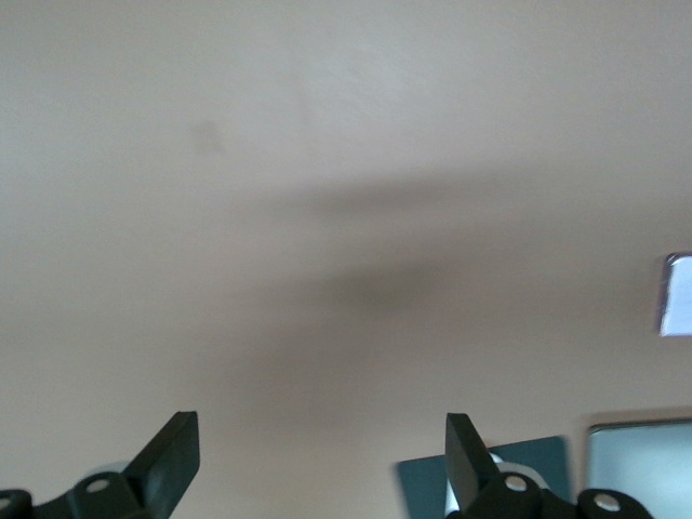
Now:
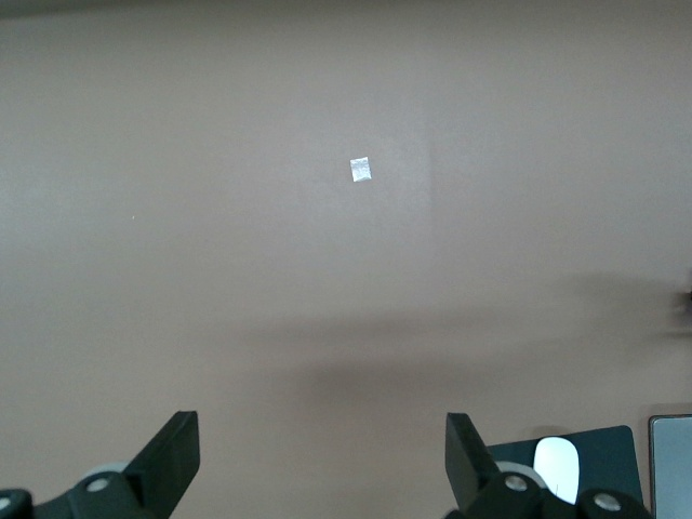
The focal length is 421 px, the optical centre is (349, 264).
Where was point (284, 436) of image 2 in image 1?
hidden
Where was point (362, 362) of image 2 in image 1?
[248, 384]
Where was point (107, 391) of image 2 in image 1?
out of view
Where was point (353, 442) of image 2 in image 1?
[251, 464]
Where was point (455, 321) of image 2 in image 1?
[354, 335]
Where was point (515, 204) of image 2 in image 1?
[421, 187]
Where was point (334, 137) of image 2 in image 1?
[164, 106]
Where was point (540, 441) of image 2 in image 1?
hidden
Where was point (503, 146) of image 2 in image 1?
[401, 105]
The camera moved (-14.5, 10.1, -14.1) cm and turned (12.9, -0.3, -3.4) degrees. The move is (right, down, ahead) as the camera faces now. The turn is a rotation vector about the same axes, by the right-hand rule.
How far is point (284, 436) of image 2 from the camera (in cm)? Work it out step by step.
In image 1: hidden, so can't triangulate
Depth ~ 60.5 cm
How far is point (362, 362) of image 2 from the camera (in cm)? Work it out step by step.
In image 1: (248, 384)
Lens distortion: small
With the camera's turn undone = (248, 384) rotated by (-12.9, 0.3, 3.4) degrees = (230, 488)
Disparity in x = 230 - 362 = -132 px
Pixels from centre = 230 - 349 = -119 px
Depth = (focal length * move right - pixels from centre * move ahead) / disparity = (421 * (-14.5) - (-119) * (-14.1)) / (-132) = (-6104.5 - 1677.9) / (-132) = -7782.4 / (-132) = 59.0 cm
